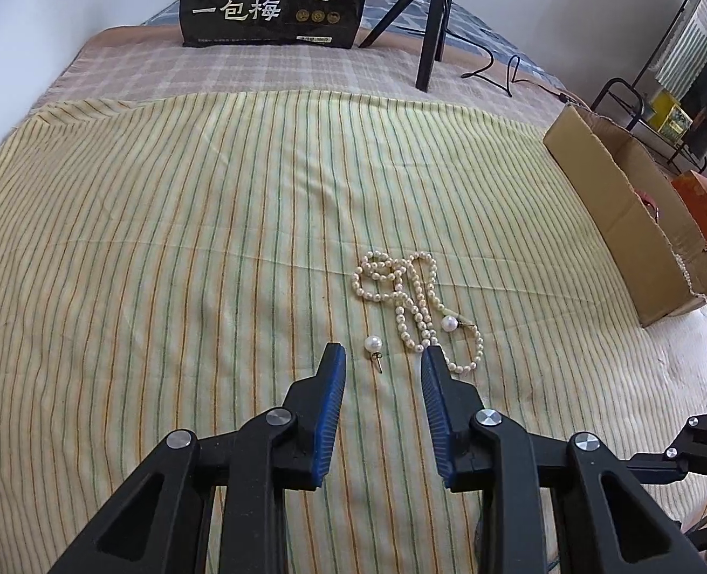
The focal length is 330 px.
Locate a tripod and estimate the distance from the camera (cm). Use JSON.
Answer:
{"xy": [433, 11], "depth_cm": 28.3}

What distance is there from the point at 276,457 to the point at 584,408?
0.636ft

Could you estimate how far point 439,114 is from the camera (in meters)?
0.297

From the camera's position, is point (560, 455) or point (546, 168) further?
point (546, 168)

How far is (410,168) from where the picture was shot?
0.240 meters

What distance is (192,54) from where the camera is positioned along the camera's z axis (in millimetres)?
286

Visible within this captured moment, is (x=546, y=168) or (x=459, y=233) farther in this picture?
(x=546, y=168)

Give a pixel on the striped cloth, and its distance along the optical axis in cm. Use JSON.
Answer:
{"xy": [163, 253], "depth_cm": 16.1}

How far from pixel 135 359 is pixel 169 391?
2.4 centimetres

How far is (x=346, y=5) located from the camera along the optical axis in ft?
1.003

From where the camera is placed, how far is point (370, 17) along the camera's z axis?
54.3 centimetres

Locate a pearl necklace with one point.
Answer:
(411, 297)

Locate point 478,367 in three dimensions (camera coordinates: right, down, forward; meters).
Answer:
(0.068, 0.045, 0.169)

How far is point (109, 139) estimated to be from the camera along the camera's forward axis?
0.628ft

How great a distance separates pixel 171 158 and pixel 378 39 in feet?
1.277

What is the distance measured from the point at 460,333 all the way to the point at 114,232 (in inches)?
8.29

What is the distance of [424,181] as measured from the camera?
0.769ft

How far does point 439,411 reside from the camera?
0.086m

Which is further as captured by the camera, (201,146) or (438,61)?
(438,61)

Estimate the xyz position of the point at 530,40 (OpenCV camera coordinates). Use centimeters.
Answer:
(96.0, -137.2, 127.2)
